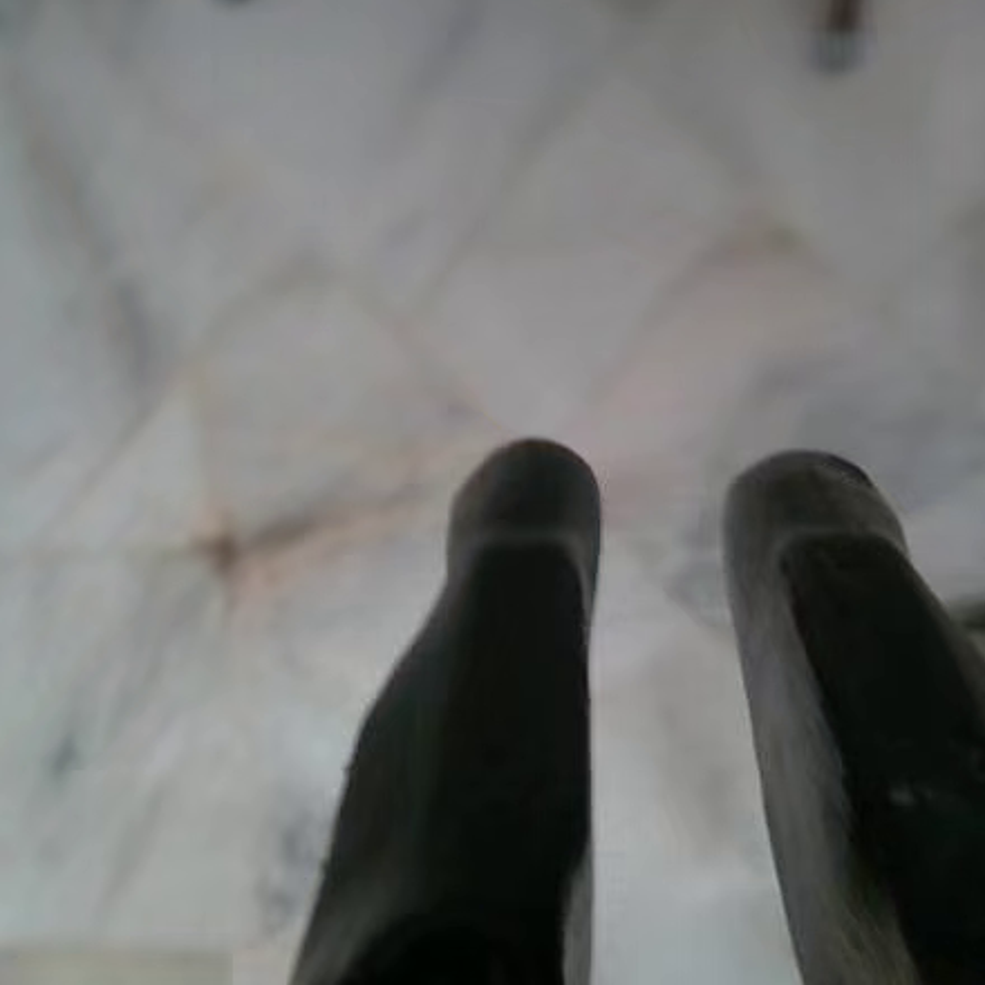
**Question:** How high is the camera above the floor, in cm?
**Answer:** 61 centimeters.

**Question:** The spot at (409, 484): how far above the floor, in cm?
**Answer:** 0 centimeters.

